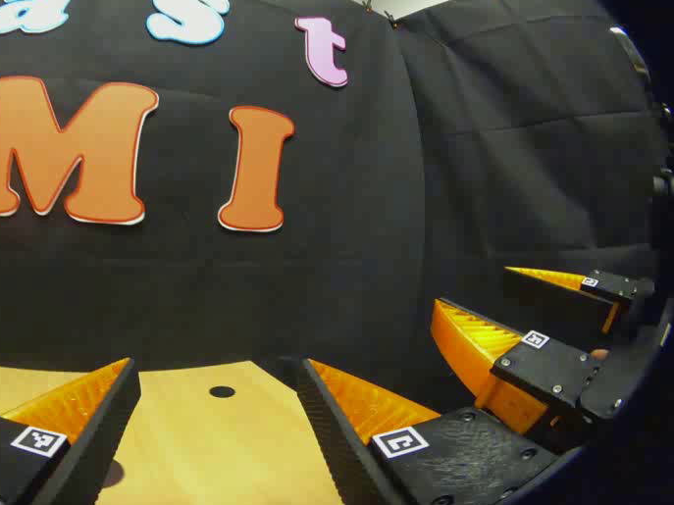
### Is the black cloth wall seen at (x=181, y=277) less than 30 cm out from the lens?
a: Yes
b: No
b

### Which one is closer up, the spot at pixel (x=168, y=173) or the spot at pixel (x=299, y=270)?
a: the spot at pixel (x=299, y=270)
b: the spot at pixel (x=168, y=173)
b

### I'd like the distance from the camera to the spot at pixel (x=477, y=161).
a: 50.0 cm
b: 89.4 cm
b

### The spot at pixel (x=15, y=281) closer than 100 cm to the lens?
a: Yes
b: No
a

